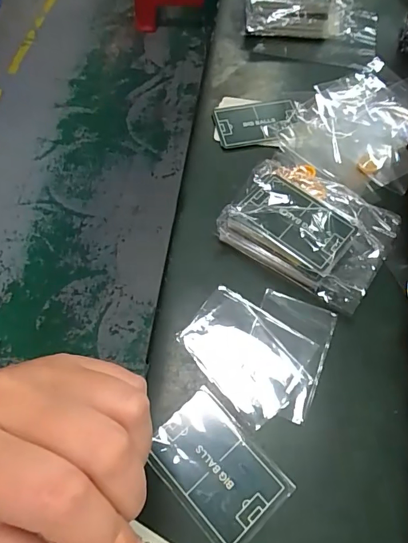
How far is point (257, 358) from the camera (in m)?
0.290
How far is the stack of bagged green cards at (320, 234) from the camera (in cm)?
32.7
